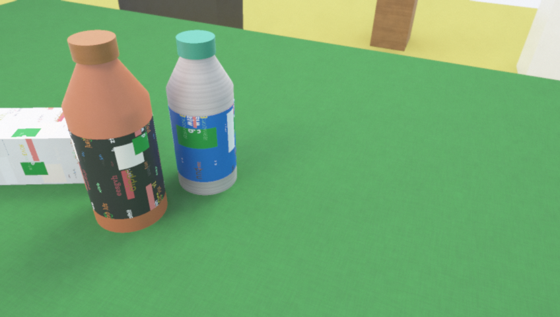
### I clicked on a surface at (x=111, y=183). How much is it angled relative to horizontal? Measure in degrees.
90

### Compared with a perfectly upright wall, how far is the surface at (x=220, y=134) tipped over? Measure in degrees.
0

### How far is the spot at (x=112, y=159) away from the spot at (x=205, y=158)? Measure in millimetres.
82

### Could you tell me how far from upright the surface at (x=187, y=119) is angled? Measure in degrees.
0

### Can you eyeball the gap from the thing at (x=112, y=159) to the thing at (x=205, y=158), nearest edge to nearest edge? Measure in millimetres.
18

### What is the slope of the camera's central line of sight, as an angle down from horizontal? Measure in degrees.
35

